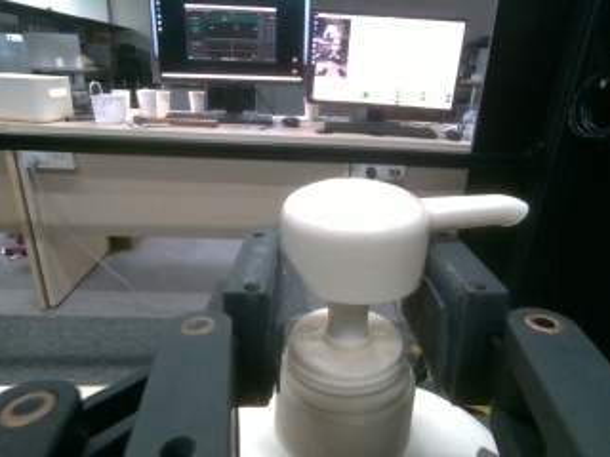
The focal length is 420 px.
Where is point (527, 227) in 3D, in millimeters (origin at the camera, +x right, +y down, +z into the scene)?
(620, -3, 1144)

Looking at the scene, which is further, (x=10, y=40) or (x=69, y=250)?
(x=10, y=40)

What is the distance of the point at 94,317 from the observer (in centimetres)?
163.0

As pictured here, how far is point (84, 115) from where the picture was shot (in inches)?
60.09

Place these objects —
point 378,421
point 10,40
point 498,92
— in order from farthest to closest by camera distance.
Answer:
1. point 10,40
2. point 498,92
3. point 378,421

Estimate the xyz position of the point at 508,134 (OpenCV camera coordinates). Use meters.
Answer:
(0.540, -0.251, 1.091)

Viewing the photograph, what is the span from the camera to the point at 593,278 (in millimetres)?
1059

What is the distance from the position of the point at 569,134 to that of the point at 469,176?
0.845 ft

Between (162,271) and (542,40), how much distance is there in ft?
5.699

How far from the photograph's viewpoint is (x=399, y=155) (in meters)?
1.126

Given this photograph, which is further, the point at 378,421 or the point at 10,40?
the point at 10,40

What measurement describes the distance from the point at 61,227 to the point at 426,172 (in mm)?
1363

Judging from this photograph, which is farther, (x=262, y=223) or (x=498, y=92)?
(x=262, y=223)

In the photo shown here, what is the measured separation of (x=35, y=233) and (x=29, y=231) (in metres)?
0.019

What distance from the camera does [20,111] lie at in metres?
1.386

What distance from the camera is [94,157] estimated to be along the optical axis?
4.743 ft

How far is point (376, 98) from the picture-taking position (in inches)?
68.10

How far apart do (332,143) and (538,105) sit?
1.766 feet

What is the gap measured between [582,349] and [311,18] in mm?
1770

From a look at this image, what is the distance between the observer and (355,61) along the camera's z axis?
1671mm

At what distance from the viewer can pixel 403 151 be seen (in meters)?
1.122

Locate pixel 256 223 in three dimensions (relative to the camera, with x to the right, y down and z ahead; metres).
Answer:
(-0.179, -0.018, 1.531)

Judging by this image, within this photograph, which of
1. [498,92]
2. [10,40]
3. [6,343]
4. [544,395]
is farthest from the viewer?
[10,40]
